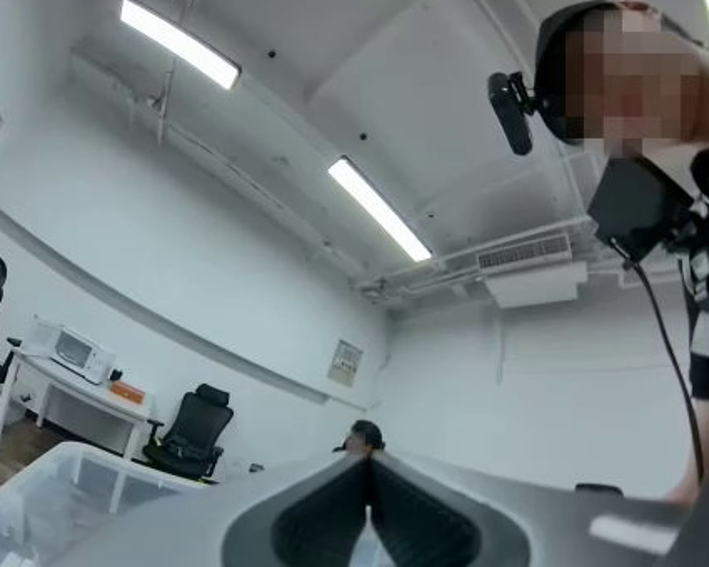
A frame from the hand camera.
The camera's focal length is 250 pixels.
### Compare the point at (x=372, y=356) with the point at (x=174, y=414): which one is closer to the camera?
The point at (x=174, y=414).

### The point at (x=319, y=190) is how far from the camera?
2.79 metres.

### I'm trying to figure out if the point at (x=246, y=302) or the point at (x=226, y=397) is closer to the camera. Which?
The point at (x=226, y=397).

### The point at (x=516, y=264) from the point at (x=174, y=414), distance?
3.53 metres.

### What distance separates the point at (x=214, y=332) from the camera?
2.37 metres.

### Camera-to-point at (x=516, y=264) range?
2.09 metres.

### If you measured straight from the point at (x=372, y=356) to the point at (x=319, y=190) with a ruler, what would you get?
2.35 metres.

